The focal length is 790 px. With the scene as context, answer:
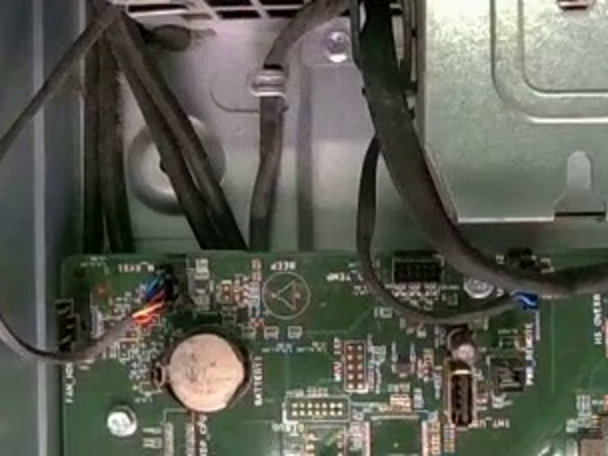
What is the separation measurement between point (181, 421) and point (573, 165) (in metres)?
0.134

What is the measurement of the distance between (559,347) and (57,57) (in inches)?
5.96

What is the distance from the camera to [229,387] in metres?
0.206

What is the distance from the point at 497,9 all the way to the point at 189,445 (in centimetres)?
14.4

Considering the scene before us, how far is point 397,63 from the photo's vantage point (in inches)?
5.51

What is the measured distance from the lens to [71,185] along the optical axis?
0.734 feet

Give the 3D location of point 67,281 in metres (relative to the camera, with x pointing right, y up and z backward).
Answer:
(-0.062, -0.014, -0.216)

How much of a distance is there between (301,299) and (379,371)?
0.091 feet

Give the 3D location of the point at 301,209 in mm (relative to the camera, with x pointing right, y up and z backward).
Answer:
(0, 5, -223)

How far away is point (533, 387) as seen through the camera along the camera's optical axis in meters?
0.203

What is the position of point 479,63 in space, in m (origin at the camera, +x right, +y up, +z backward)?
(0.028, 0.026, -0.122)

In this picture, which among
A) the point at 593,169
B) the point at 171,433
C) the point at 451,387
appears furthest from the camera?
the point at 171,433

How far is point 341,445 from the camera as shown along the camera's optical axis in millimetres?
210

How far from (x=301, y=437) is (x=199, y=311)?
4.3 centimetres

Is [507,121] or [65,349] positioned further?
[65,349]

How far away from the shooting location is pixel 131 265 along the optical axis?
0.705 ft

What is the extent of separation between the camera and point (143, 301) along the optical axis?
0.194 m

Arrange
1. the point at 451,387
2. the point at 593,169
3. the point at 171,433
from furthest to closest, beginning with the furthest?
1. the point at 171,433
2. the point at 451,387
3. the point at 593,169

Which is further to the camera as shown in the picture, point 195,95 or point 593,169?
point 195,95

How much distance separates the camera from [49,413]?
0.701ft

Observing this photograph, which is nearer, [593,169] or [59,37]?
[593,169]

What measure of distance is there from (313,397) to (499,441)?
0.050m

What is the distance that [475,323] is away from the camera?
205 millimetres
